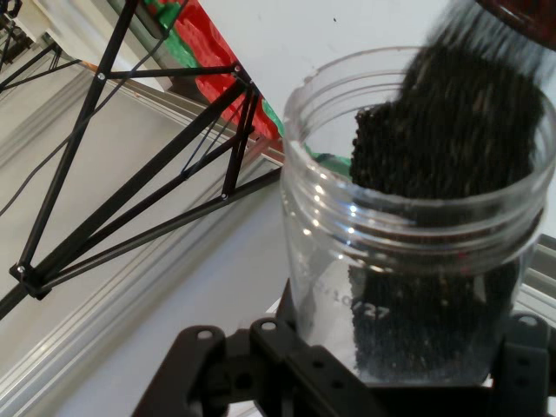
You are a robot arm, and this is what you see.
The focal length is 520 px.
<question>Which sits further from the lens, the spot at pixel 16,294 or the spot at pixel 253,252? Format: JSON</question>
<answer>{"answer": "spot at pixel 253,252"}</answer>
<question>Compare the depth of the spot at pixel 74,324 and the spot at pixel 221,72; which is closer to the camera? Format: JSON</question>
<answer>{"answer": "spot at pixel 221,72"}</answer>
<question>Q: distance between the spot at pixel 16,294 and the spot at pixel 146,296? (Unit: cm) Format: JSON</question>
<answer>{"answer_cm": 31.0}</answer>
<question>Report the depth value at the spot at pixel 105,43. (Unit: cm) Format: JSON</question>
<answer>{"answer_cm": 139.4}</answer>
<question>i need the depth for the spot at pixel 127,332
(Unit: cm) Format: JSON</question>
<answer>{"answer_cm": 96.3}</answer>
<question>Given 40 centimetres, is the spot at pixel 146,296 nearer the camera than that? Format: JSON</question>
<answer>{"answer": false}</answer>
